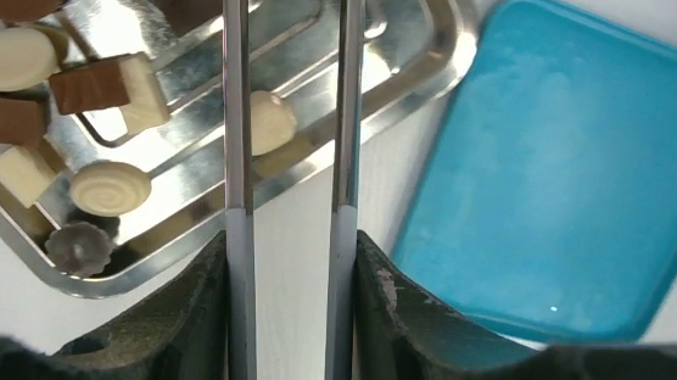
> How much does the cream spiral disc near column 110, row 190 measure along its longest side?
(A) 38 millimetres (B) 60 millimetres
(A)
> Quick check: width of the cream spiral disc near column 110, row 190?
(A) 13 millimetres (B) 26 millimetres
(B)
